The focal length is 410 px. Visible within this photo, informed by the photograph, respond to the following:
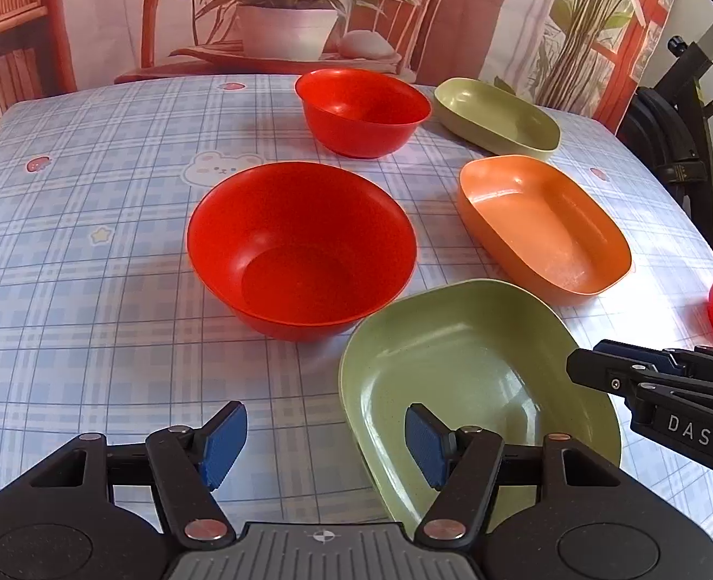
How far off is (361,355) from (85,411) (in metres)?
0.151

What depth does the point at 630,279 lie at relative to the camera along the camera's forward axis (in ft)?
1.068

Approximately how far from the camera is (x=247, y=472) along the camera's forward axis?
0.573 feet

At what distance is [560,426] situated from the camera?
0.663 ft

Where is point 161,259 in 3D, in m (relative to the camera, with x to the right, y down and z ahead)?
(-0.127, -0.021, 0.243)

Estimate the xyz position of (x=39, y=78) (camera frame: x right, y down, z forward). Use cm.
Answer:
(-47.3, -33.8, 41.3)

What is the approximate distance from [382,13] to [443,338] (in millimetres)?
529

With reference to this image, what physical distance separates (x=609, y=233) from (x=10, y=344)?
1.548 ft

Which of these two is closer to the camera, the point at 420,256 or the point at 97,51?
the point at 420,256

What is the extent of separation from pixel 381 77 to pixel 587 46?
0.534 metres

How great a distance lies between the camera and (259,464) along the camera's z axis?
179mm

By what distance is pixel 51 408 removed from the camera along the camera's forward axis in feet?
0.548

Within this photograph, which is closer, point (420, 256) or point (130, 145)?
point (420, 256)

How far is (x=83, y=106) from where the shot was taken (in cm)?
36.0

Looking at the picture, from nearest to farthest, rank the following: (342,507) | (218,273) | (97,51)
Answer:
(342,507) → (218,273) → (97,51)

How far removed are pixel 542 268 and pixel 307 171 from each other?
0.194 m

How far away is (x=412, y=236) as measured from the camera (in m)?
0.219

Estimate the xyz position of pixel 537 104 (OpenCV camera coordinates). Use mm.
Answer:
(366, -371, 692)

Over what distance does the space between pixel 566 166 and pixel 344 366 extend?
403mm

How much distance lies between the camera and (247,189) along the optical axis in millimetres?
230

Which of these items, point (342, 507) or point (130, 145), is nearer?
point (342, 507)

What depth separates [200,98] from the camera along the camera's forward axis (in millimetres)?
384

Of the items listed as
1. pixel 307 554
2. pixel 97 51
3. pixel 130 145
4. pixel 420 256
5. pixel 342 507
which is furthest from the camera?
pixel 97 51
